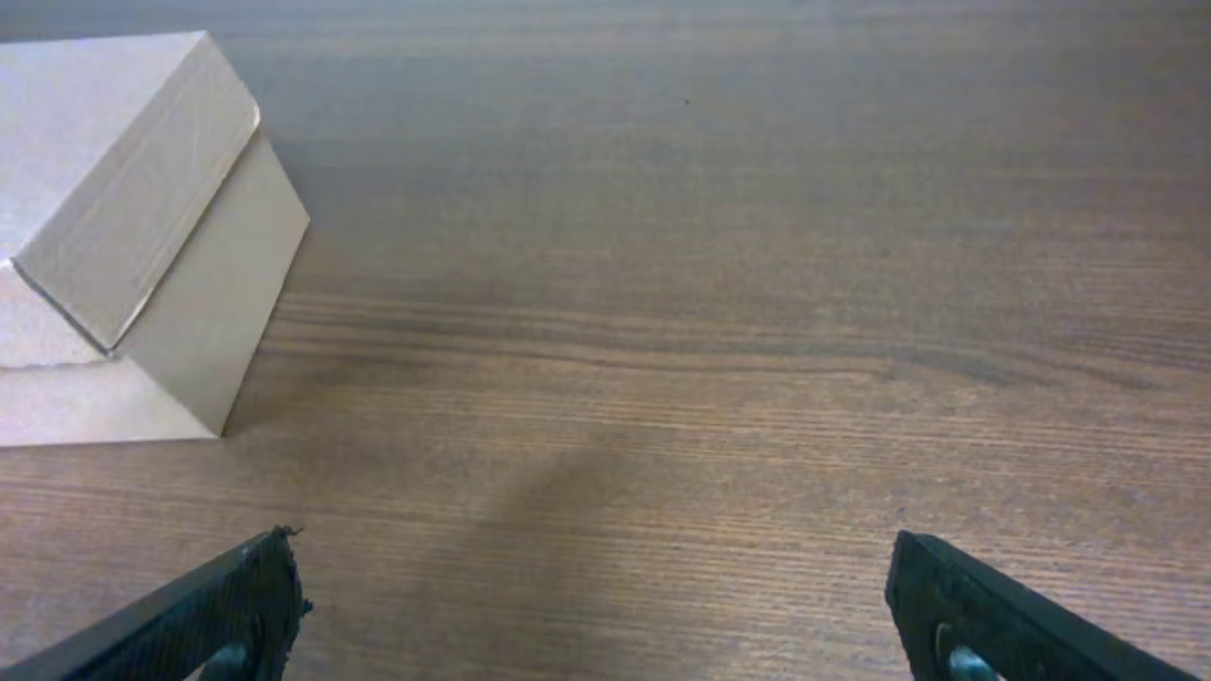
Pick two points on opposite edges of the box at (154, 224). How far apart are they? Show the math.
True size ~ 15.9 cm
Edges: (154, 36), (154, 437)
Apparent size = 437 - 36 = 401 px
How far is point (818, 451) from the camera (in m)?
0.227
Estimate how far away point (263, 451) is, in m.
0.239
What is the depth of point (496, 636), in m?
0.192
